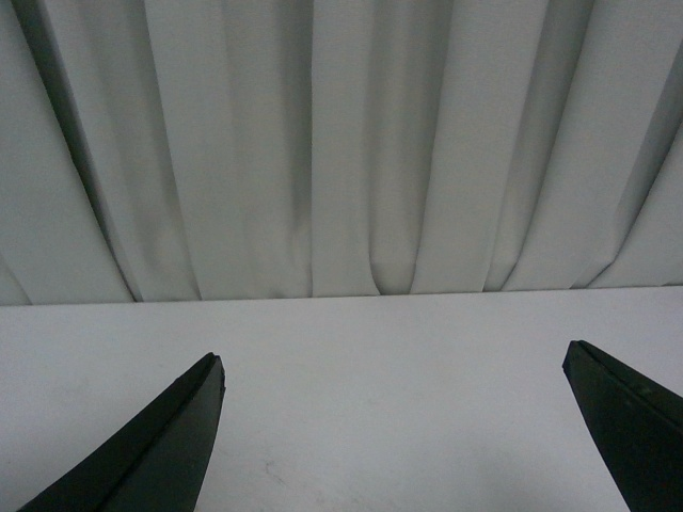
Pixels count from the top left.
hey which is further back, point (299, 457) or point (203, 473)

Point (299, 457).

how far away is point (212, 67) from the camera in this shot
I need it in metres.

0.37 metres.

Roughly how far is point (367, 473) from point (299, 457) in the actual scene (metres)?

0.06 metres.

Looking at this photo, what's the depth of point (367, 473) (metres)?

0.34 metres.

